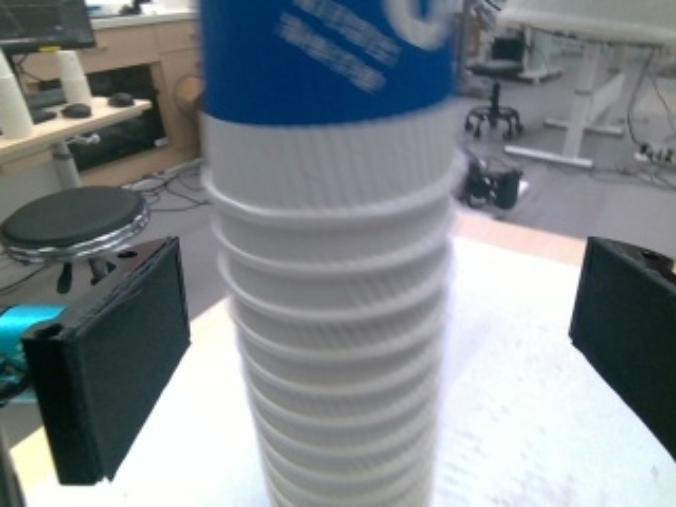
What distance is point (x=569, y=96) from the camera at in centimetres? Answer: Around 400 centimeters.
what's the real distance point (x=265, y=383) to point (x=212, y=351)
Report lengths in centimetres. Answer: Around 35 centimeters.
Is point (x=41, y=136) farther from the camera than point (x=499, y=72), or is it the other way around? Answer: Point (x=499, y=72).
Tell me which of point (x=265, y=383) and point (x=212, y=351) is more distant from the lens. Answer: Point (x=212, y=351).
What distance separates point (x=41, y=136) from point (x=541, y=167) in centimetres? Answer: Around 247 centimeters.
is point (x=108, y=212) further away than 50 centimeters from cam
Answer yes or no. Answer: Yes.
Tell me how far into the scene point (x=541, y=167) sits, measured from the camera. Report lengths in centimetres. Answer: Around 268 centimeters.
